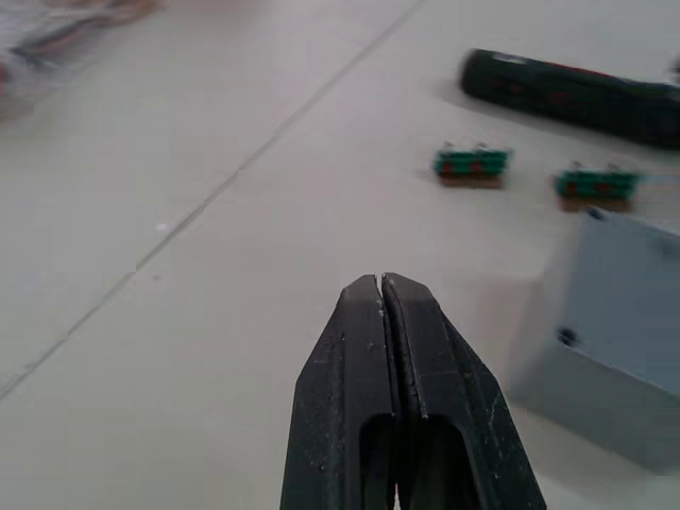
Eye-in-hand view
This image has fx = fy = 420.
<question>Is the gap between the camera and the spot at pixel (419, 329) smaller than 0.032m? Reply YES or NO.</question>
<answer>NO</answer>
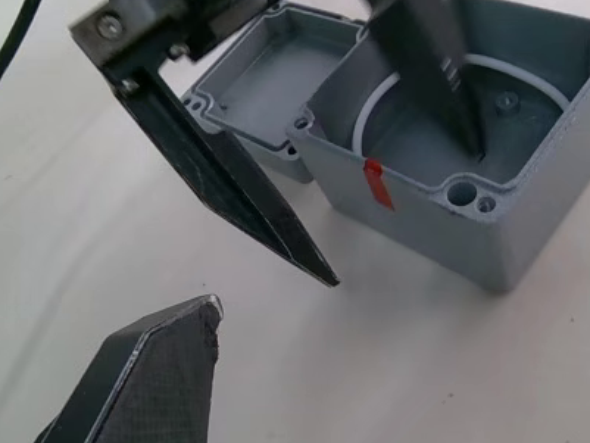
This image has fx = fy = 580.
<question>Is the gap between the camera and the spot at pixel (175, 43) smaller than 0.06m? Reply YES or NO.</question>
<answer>NO</answer>
